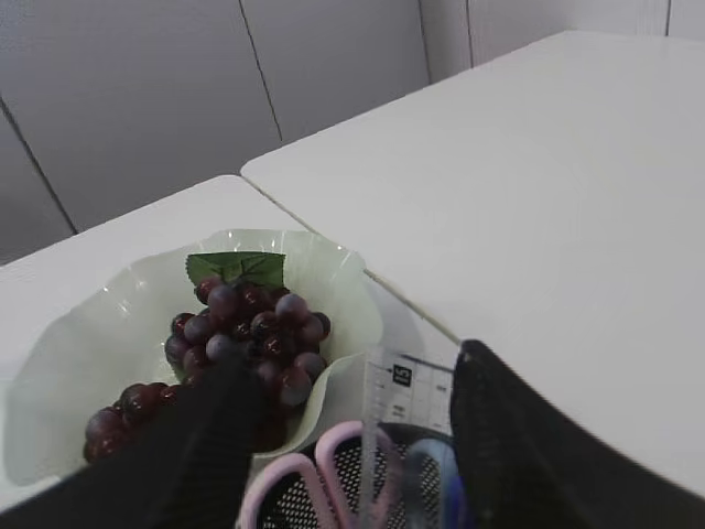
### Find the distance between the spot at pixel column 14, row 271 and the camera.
about 0.570 m

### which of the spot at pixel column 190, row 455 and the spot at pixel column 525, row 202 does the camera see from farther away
the spot at pixel column 525, row 202

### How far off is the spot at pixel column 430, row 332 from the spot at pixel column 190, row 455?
about 0.292 m

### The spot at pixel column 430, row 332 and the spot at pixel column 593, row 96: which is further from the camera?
the spot at pixel column 593, row 96

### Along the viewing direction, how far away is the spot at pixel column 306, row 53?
about 1.093 m

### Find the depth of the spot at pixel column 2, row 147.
about 0.855 m

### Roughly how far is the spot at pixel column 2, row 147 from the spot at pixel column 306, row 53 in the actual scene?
about 0.564 m

